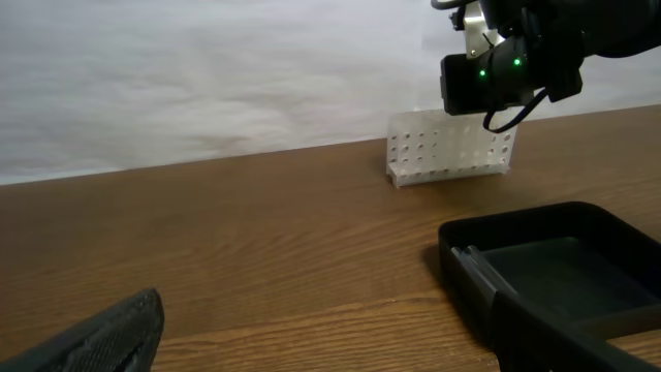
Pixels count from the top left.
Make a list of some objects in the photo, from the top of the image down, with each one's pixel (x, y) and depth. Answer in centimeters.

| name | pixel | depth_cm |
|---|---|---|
| white perforated metal bracket | [427, 146] | 47.1 |
| black plastic tray | [580, 264] | 33.7 |

